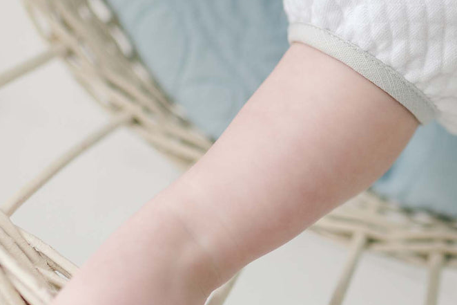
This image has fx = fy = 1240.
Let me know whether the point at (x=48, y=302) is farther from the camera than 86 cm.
No.
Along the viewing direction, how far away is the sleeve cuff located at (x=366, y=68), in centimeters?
50.5 cm.
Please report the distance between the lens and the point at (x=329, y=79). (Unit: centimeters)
50.6 cm.
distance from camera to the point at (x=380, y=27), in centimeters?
50.5 cm.
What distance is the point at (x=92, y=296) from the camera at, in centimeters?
43.7 cm.
